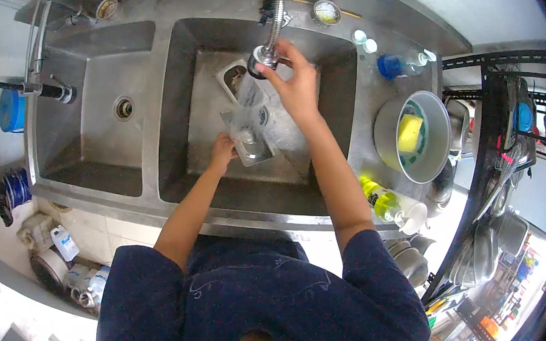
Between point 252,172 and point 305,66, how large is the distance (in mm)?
619

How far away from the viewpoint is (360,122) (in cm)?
56.0

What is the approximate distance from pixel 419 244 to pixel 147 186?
3.941 ft

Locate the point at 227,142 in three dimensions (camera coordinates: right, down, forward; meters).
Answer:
(-0.121, -0.074, 0.564)

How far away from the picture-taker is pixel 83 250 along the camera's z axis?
137.2 cm

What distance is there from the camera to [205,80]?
29.58 inches

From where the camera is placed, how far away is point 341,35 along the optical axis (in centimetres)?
49.7

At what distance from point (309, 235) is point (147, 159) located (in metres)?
0.49

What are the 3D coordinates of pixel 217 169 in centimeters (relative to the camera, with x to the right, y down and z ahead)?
(-13.2, -0.2, 51.1)

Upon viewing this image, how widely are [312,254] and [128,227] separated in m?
1.46

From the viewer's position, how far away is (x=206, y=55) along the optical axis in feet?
2.33

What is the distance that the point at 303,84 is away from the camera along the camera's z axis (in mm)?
299

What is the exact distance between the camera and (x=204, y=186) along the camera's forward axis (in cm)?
45.7

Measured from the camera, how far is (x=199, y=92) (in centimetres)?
78.1

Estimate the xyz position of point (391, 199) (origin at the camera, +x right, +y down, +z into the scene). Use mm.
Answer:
(304, 73, 491)

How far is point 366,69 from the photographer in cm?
52.5
